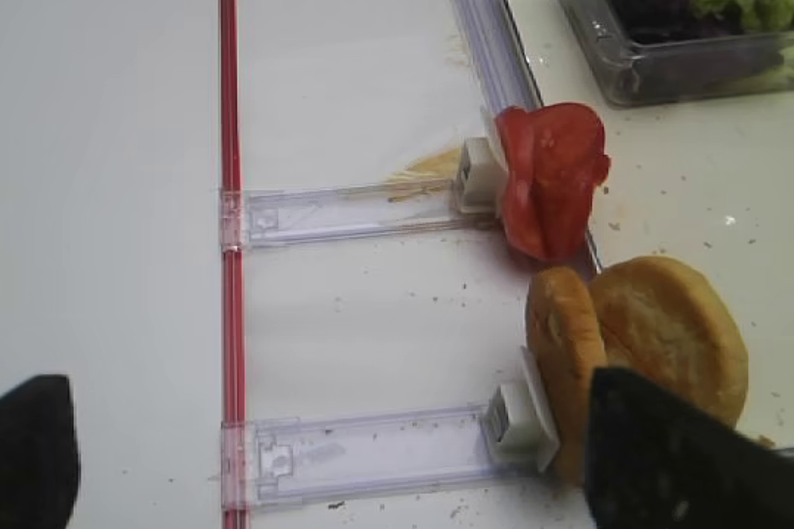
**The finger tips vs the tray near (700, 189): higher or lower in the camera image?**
Lower.

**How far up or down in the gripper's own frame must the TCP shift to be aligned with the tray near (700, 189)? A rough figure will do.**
Down 0.04 m.

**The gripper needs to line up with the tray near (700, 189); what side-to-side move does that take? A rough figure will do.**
Right 0.21 m.

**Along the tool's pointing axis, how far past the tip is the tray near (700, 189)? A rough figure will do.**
0.29 m.

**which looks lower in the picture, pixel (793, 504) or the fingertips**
Pixel (793, 504).

